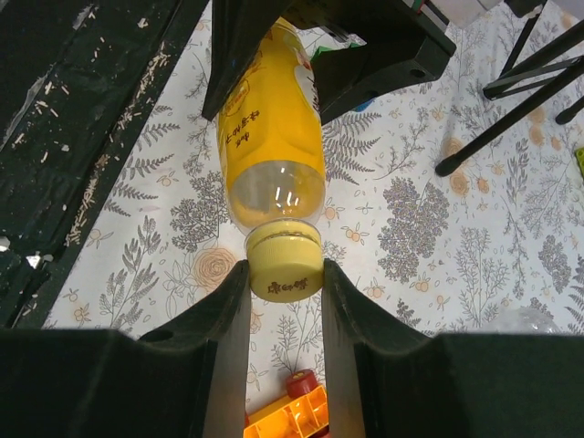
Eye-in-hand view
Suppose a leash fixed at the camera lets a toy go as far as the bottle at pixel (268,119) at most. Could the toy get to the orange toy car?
No.

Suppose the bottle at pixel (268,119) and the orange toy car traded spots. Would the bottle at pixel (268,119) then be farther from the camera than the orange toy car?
Yes.

